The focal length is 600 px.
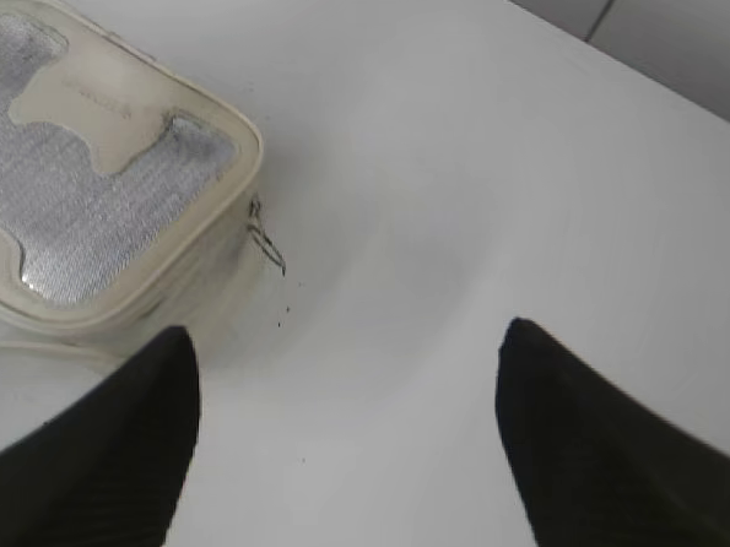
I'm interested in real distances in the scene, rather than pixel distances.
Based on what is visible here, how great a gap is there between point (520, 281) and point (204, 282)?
22.4 cm

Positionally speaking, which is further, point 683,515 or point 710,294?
point 710,294

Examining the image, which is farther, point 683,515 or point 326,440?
point 326,440

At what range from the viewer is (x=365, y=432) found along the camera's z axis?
0.40 m

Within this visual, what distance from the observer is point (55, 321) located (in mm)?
272

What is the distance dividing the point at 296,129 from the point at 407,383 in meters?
0.21

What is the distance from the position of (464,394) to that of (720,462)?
1.121 ft

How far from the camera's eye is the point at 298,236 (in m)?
0.44

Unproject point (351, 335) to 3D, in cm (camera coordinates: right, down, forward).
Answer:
(-0.9, 4.3, 41.6)

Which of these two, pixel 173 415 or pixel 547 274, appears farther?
pixel 547 274

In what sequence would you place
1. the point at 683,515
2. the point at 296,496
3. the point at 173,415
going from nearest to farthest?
1. the point at 683,515
2. the point at 173,415
3. the point at 296,496

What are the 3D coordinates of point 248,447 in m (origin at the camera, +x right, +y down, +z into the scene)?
(-0.074, 0.109, 0.386)

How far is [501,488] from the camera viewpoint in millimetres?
392

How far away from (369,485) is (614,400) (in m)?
0.32

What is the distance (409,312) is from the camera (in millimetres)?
426

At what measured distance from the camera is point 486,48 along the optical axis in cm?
51.2

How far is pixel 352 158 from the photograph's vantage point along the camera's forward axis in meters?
0.46

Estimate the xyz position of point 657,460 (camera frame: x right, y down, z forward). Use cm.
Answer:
(3.5, 2.2, 7.5)

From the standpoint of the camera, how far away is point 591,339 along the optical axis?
0.43 m

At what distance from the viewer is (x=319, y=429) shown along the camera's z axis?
0.39 meters

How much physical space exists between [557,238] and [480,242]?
60 mm

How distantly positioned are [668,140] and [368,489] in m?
0.36

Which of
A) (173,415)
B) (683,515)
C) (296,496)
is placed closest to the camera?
(683,515)
